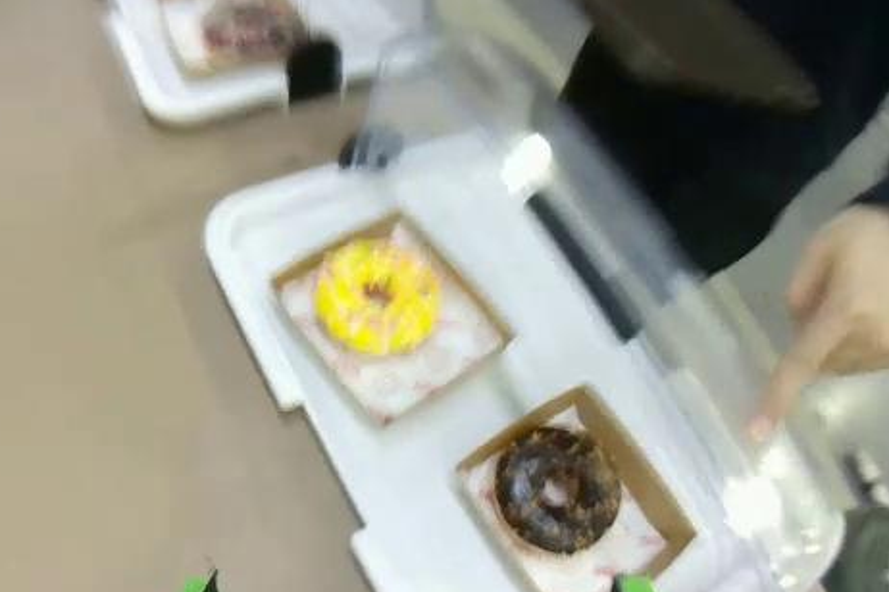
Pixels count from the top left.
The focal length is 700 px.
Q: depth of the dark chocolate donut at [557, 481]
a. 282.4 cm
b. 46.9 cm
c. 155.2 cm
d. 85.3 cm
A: b. 46.9 cm
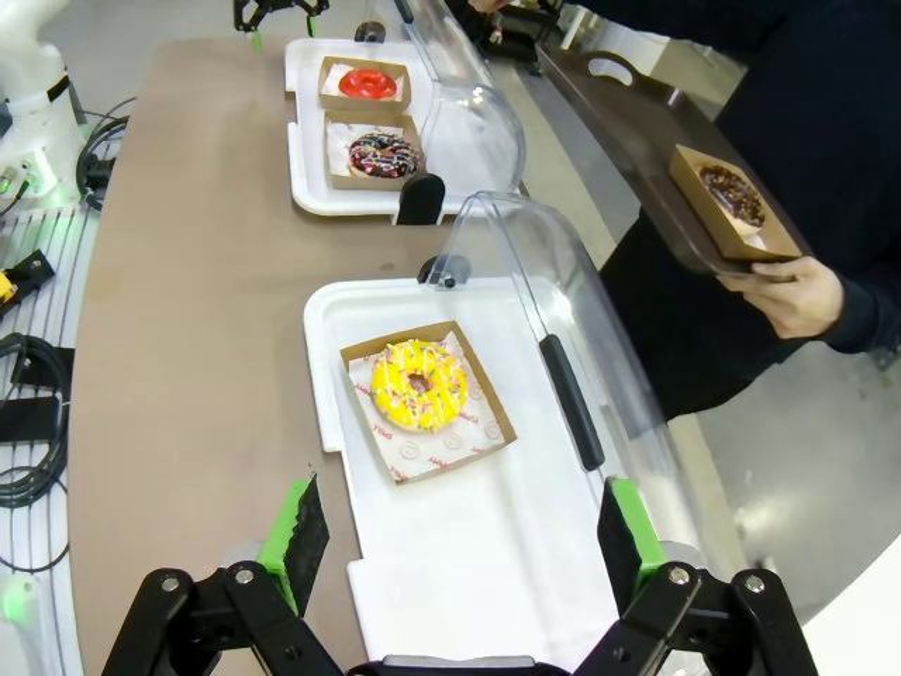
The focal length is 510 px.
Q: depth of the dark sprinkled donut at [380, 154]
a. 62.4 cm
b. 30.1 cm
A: a. 62.4 cm
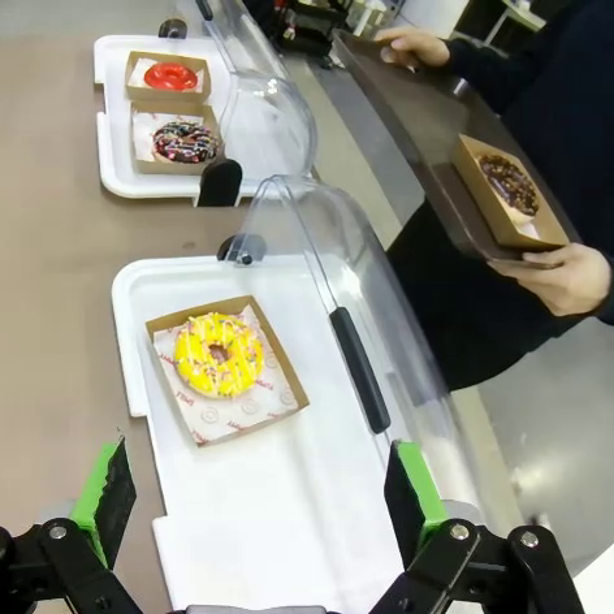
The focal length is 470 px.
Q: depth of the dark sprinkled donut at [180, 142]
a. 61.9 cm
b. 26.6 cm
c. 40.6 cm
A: a. 61.9 cm
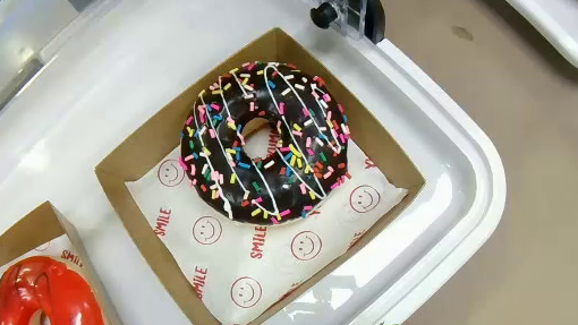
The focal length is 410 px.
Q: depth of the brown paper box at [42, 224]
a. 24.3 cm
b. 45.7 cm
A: a. 24.3 cm
